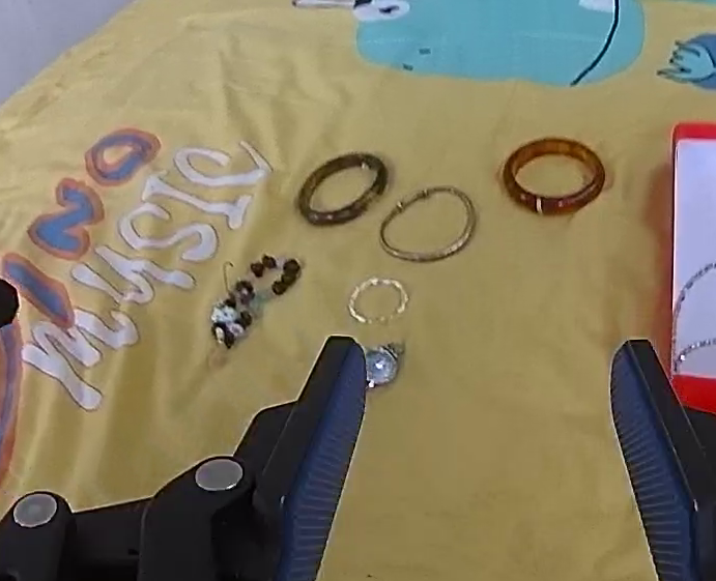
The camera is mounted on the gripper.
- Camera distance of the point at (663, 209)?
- about 39.2 cm
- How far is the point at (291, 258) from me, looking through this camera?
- about 46.5 cm
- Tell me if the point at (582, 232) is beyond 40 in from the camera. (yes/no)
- no
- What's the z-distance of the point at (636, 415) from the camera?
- about 9.6 cm
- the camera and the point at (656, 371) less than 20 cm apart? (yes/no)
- yes
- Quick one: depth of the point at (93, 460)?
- about 37.1 cm
